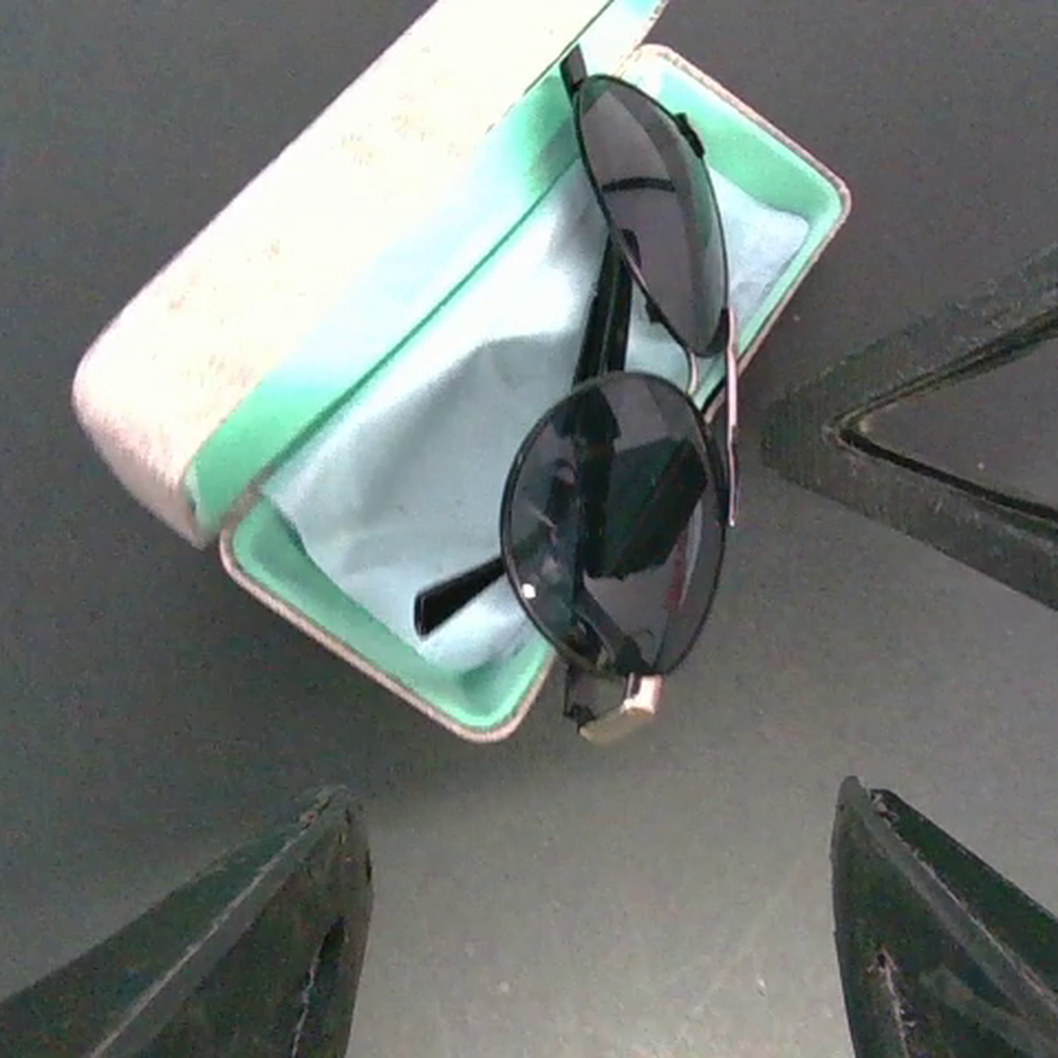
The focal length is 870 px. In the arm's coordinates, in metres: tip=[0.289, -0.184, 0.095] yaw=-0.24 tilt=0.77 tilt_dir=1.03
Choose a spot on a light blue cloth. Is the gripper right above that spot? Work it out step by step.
Light blue cloth: at (389, 497)
Where the gripper would land: (489, 810)
Offset right in the image ≈ -0.024 m
Offset up in the image ≈ 0.062 m
Image right, in the arm's axes = (cos(yaw), sin(yaw)) = (cos(-0.24), sin(-0.24)) = (0.971, -0.238)
Image up, in the arm's axes = (-sin(yaw), cos(yaw)) = (0.238, 0.971)
Move = offset right × image right + offset up × image up = -0.024 × (0.971, -0.238) + 0.062 × (0.238, 0.971) = (-0.009, 0.066) m
Target = tip + move = (0.289, -0.184) + (-0.009, 0.066) = (0.280, -0.118) m
Length of the move = √((-0.009)² + 0.066²) = 0.067 m
Lined up (within 0.02 m)? 0.067 ≥ 0.02, so no
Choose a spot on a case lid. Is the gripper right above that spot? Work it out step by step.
Case lid: at (380, 159)
Where the gripper would land: (489, 810)
Offset right in the image ≈ -0.031 m
Offset up in the image ≈ 0.083 m
Image right, in the arm's axes = (cos(yaw), sin(yaw)) = (cos(-0.24), sin(-0.24)) = (0.971, -0.238)
Image up, in the arm's axes = (-sin(yaw), cos(yaw)) = (0.238, 0.971)
Move = offset right × image right + offset up × image up = -0.031 × (0.971, -0.238) + 0.083 × (0.238, 0.971) = (-0.010, 0.088) m
Target = tip + move = (0.289, -0.184) + (-0.010, 0.088) = (0.279, -0.096) m
Length of the move = √((-0.010)² + 0.088²) = 0.089 m
Lined up (within 0.02 m)? 0.089 ≥ 0.02, so no
